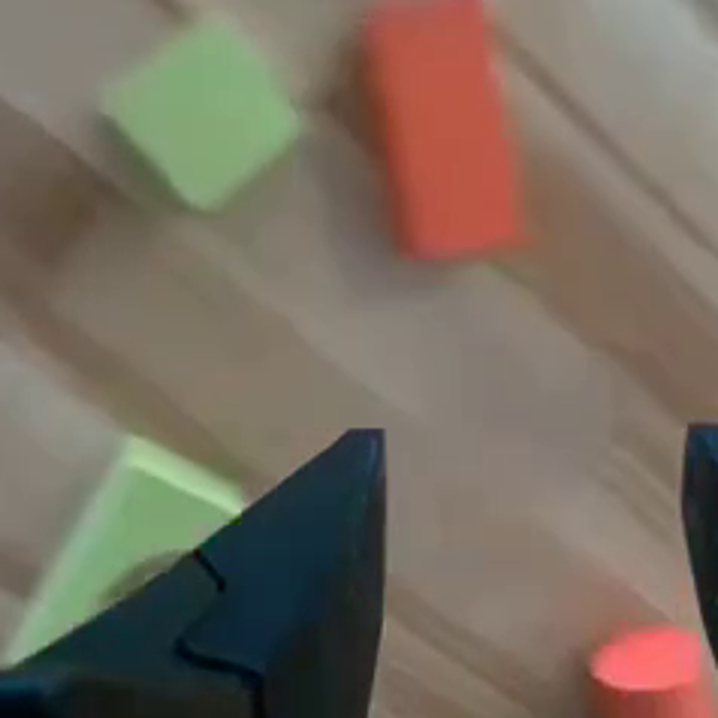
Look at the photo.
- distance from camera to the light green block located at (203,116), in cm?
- about 20 centimetres
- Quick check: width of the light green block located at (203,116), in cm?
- about 3 centimetres
